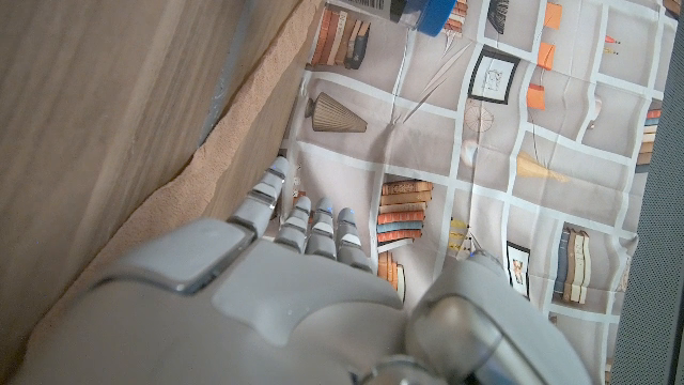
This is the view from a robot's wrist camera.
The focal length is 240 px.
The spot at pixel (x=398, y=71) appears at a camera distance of 52.7cm.
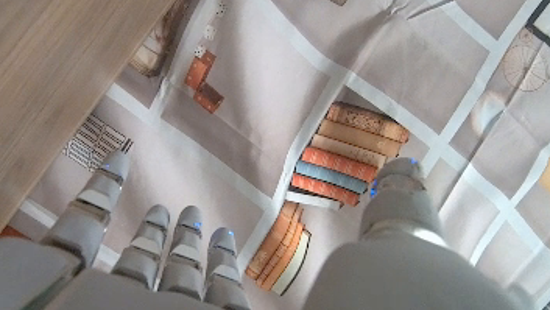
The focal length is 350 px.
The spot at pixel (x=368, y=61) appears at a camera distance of 50.8cm.
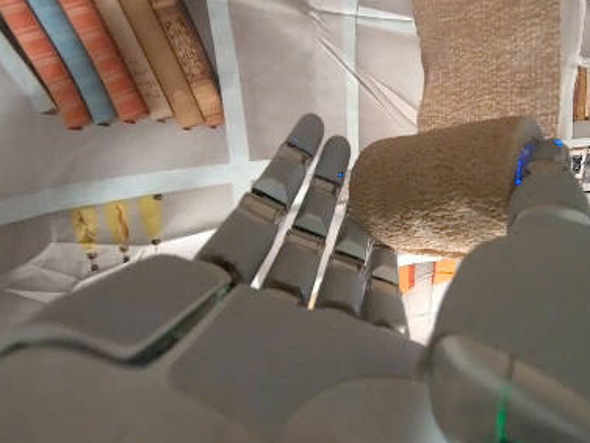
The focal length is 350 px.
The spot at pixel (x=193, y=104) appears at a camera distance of 32.8cm.
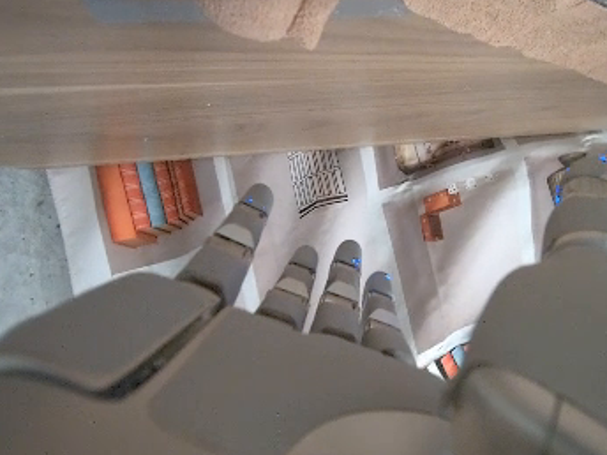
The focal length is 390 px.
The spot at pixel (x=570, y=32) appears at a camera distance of 25.8cm.
